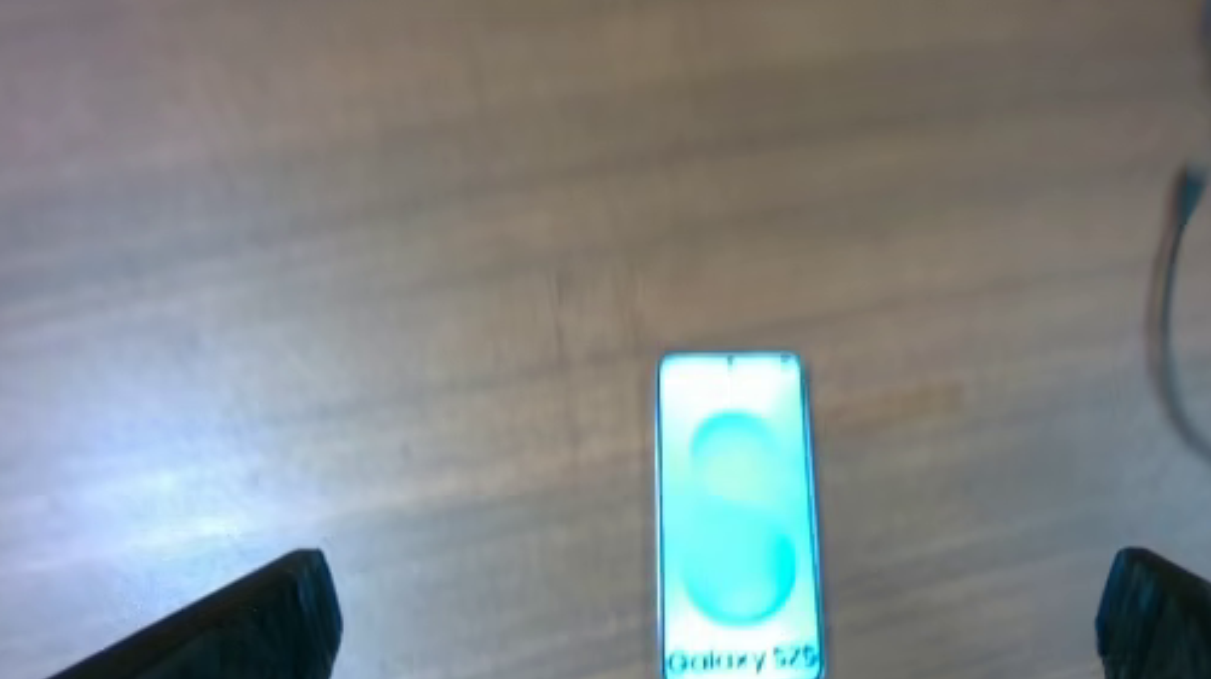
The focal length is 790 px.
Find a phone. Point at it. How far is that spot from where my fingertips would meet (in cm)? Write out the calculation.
Where the fingertips would meet: at (716, 590), depth ~ 9.5 cm
Phone: at (740, 624), depth ~ 34.3 cm
Forward = object depth - fingertip depth = 34.3 - 9.5 = 24.8 cm
Right of the fingertips ~ 0.8 cm
Down from the fingertips ~ 10.3 cm
Total distance = sqrt(forward**2 + right**2 + down**2) = sqrt(24.8**2 + 0.8**2 + 10.3**2) = 26.9 cm
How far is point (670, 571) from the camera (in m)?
0.35
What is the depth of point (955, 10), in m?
0.46
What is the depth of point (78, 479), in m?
0.33
